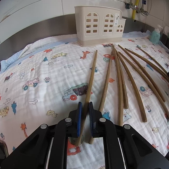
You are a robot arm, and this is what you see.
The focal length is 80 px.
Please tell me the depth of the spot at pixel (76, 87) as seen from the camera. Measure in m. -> 0.150 m
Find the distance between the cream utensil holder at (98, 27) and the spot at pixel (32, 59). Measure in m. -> 0.243 m
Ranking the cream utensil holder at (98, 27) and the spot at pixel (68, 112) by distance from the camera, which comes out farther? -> the cream utensil holder at (98, 27)
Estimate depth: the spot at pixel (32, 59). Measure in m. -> 0.224 m
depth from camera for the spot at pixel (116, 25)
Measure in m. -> 0.213 m
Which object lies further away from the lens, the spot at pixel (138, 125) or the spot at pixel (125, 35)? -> the spot at pixel (125, 35)
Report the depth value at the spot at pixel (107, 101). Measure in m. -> 0.131 m
